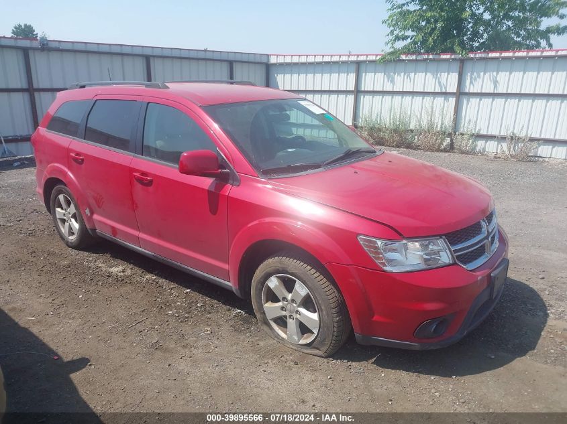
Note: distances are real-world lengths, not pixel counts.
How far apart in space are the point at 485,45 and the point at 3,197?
19.6m

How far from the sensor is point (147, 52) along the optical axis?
13938 mm

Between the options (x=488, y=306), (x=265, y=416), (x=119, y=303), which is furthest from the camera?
(x=119, y=303)

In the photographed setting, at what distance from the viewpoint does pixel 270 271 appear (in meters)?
3.31

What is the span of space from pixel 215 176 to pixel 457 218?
1755mm

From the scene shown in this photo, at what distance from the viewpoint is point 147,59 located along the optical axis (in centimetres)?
1402

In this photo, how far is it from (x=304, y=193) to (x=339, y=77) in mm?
12889

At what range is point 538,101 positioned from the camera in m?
11.7

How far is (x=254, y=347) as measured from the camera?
343 cm

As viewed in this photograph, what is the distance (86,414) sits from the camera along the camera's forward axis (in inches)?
109

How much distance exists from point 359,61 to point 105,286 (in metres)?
12.2

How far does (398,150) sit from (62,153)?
33.0ft

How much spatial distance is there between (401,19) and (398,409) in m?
19.1

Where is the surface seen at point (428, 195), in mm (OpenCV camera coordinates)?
(1022, -118, 3236)

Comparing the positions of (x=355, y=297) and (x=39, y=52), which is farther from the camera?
(x=39, y=52)

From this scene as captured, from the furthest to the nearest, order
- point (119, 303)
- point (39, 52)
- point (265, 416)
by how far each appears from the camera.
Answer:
point (39, 52)
point (119, 303)
point (265, 416)

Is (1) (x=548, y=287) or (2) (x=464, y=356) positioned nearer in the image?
(2) (x=464, y=356)

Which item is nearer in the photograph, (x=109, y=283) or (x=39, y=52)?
(x=109, y=283)

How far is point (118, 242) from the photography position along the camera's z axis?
4594mm

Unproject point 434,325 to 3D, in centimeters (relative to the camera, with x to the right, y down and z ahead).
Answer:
(95, 72, 290)

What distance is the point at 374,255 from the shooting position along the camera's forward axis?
283cm

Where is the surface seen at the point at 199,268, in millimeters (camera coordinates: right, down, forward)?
(-704, 473, 3852)

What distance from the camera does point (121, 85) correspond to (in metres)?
4.73
